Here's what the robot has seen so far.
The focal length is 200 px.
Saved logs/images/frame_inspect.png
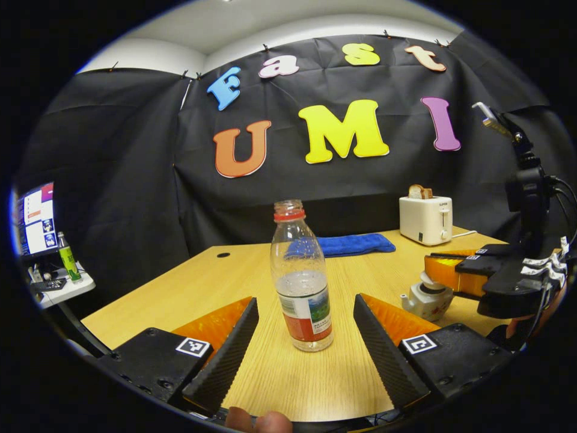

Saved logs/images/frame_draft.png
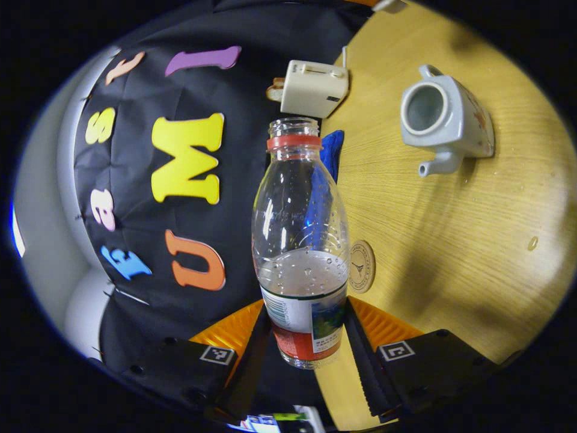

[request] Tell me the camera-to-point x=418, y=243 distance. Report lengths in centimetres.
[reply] 15.6 cm
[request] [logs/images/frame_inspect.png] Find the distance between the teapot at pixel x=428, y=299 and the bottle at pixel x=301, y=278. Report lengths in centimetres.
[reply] 15.6 cm
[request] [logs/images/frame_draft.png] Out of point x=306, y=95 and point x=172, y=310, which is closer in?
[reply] point x=306, y=95
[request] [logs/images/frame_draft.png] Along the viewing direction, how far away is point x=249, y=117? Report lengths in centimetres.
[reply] 53.2 cm
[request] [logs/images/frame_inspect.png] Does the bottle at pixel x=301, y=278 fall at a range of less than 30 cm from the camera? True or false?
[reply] true
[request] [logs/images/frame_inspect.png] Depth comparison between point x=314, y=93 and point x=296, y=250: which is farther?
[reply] point x=314, y=93
